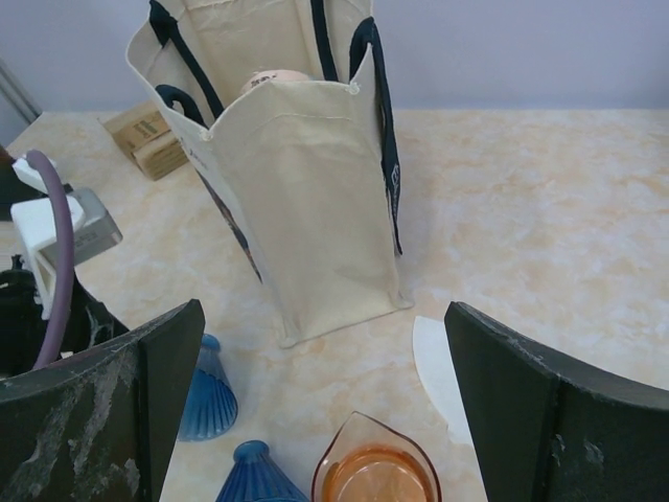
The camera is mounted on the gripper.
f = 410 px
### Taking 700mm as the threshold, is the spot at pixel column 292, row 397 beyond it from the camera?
no

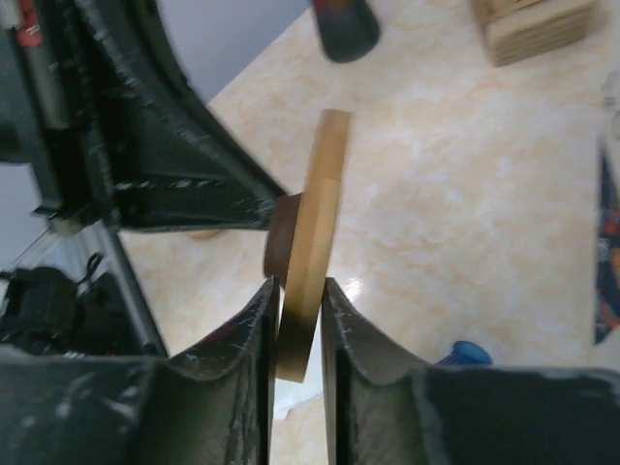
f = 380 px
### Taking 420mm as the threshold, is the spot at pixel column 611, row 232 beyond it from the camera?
no

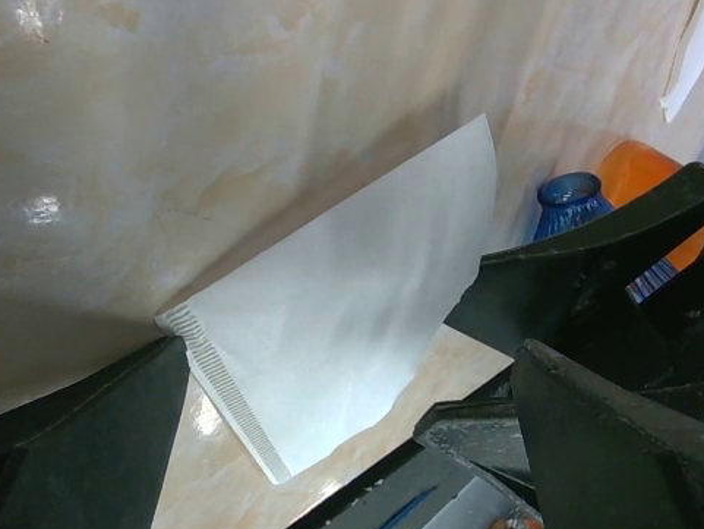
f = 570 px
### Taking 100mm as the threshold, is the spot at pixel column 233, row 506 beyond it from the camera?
yes

